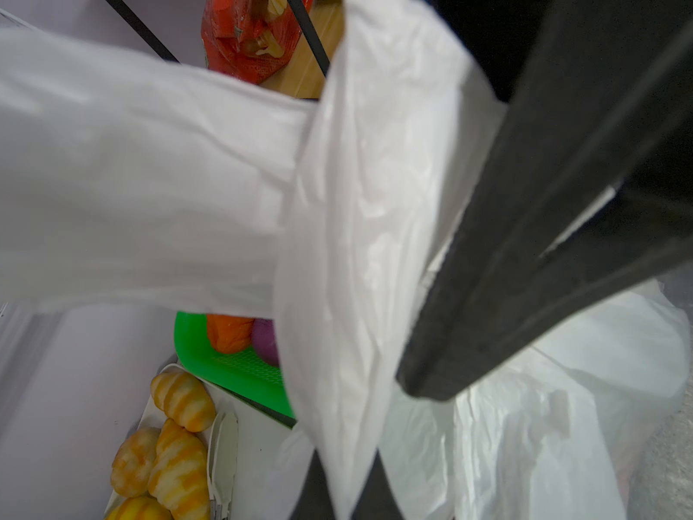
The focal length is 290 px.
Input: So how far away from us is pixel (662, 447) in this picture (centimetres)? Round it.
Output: 25 cm
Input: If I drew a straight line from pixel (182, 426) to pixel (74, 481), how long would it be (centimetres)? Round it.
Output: 16 cm
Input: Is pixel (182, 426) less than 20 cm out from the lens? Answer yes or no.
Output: no
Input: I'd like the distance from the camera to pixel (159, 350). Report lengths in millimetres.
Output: 478 mm
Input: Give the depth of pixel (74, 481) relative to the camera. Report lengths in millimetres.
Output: 404 mm
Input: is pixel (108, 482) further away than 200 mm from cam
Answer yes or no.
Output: yes
